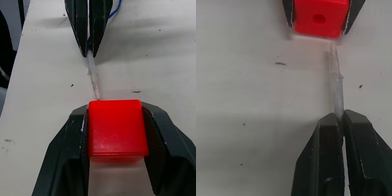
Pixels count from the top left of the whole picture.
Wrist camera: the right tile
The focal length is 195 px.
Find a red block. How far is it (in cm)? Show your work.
Location: (319, 9)
Edge pixels: (294, 10), (347, 10)
Apparent span = 347 - 294 = 53 px
True span: about 2.8 cm
Distance from the camera = focal length * true span / apparent span = 195 * 2.8 / 53 = 10.3 cm
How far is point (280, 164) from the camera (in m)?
0.10
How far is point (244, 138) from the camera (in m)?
0.10
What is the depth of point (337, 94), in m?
0.11
